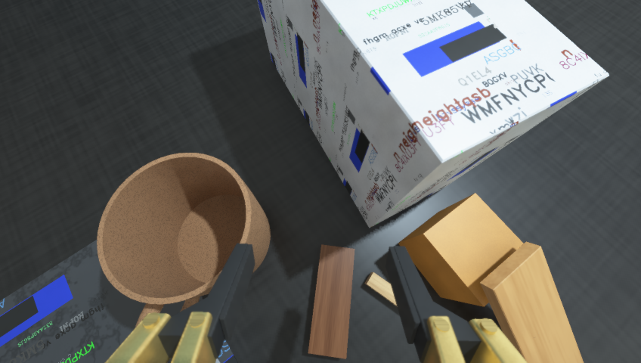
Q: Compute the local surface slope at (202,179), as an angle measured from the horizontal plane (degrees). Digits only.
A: 87
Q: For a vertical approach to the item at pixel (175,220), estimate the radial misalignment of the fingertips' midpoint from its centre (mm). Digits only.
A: 96
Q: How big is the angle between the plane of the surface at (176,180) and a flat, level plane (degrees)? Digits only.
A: 88
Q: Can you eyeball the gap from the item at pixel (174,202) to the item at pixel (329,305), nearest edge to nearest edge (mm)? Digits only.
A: 49
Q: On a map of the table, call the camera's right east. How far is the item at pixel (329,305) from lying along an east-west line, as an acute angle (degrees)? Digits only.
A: 83
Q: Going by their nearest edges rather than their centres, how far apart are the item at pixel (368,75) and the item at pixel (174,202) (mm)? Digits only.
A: 81
